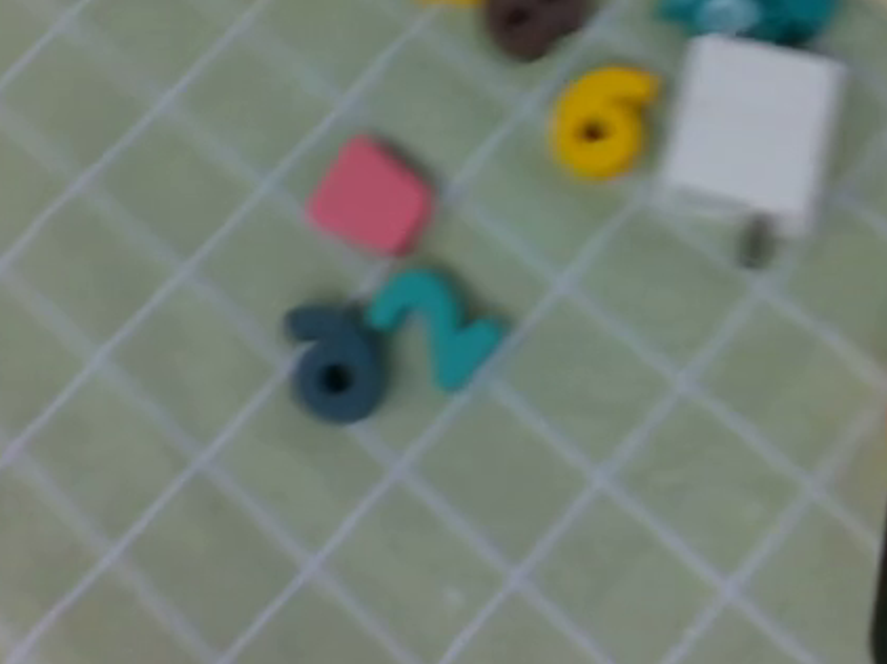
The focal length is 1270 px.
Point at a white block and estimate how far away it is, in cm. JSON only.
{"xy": [755, 112], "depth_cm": 41.4}
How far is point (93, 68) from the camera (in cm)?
45.6
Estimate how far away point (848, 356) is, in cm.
41.1
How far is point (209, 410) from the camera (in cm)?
42.1
